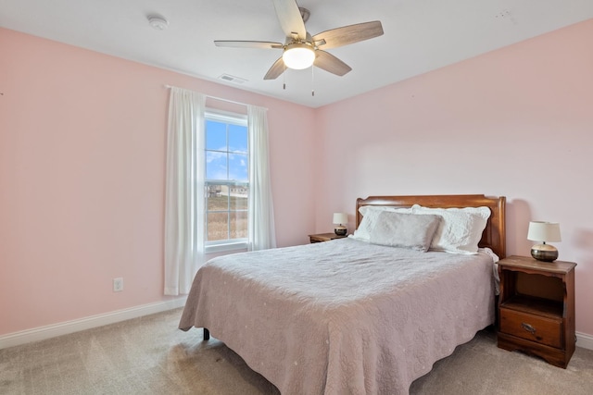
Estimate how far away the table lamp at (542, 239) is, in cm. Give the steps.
Edge pixels: (544, 221), (544, 261)
Real size ≈ 31.5 cm
Size in pixels = 261 - 221 = 40 px
Focal length ≈ 290 px
Distance from the camera = focal length × real size / size in pixels = 290 × 31.5 / 40 = 228.4 cm
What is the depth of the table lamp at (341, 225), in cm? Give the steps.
Edge pixels: (340, 212), (340, 236)
Real size ≈ 33.0 cm
Size in pixels = 236 - 212 = 24 px
Distance from the camera = focal length × real size / size in pixels = 290 × 33.0 / 24 = 398.8 cm
